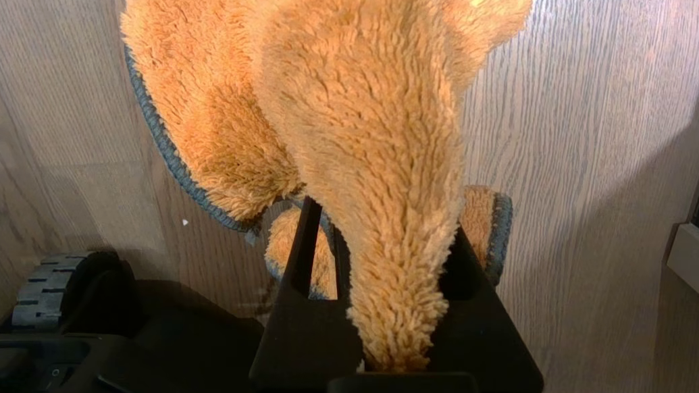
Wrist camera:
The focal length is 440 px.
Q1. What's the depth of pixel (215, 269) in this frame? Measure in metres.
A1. Around 0.547 metres

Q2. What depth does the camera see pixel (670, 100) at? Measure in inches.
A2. Around 18.3 inches

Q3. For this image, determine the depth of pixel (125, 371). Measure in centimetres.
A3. Around 35.6 centimetres

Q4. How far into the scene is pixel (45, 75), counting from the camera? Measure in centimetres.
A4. Around 43.8 centimetres

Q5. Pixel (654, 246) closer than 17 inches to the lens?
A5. No

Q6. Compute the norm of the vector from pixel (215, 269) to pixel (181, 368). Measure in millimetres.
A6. Around 136 millimetres

